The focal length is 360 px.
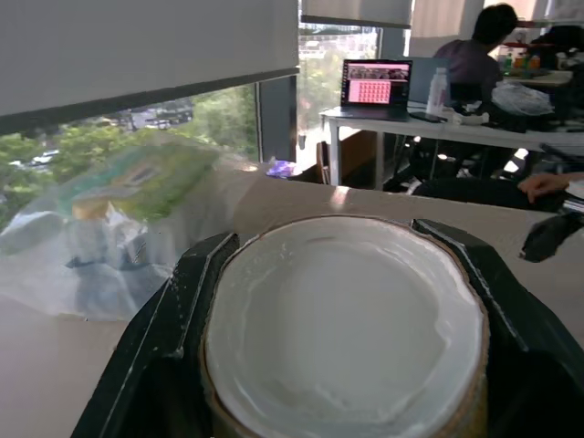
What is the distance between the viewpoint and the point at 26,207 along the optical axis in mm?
345

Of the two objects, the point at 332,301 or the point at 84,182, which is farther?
the point at 84,182

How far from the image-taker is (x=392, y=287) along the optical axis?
0.071 m

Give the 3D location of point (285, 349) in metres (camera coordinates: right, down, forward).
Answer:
(-0.002, 0.023, 0.066)

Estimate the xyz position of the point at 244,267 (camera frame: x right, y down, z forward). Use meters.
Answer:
(-0.010, 0.009, 0.073)

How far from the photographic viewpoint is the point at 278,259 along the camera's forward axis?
0.078m

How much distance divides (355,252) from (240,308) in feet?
0.091

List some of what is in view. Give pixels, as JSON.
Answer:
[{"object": "desk", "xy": [464, 131]}]

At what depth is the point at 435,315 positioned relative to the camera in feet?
0.210

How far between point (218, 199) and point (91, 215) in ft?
0.587

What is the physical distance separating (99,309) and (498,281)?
1.366 feet

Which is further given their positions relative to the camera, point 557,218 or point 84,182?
point 84,182

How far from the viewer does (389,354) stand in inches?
2.49

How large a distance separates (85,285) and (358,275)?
38.5 cm

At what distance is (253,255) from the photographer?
3.01 inches

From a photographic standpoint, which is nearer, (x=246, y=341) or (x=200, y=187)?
(x=246, y=341)

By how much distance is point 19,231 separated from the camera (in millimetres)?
352

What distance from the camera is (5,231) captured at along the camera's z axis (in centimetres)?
35.4
